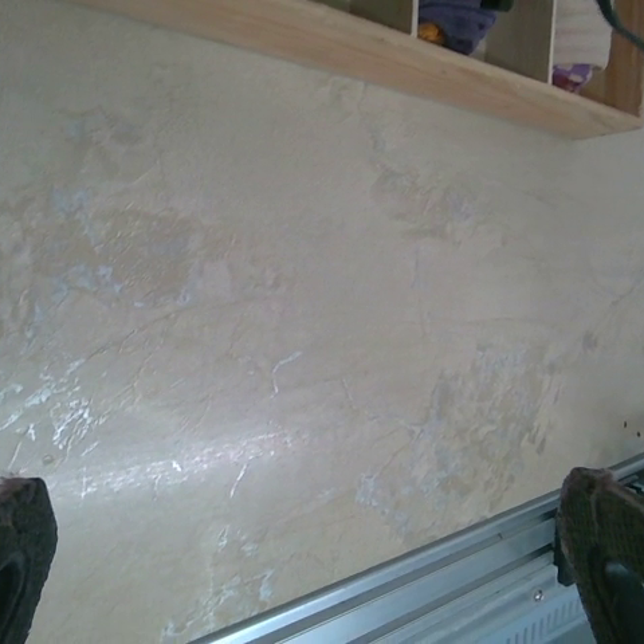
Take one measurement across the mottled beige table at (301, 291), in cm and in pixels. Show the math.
True size ≈ 29.0 cm
Edge pixels: (301, 67), (301, 592)
Apparent size = 592 - 67 = 525 px
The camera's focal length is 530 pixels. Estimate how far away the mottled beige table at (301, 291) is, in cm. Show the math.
Depth = focal length × true size / apparent size = 530 × 29.0 / 525 = 29.3 cm
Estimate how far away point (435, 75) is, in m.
0.275
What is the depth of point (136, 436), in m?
0.242
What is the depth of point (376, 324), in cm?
31.2
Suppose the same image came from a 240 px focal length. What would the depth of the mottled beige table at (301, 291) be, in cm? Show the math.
Depth = focal length × true size / apparent size = 240 × 29.0 / 525 = 13.3 cm
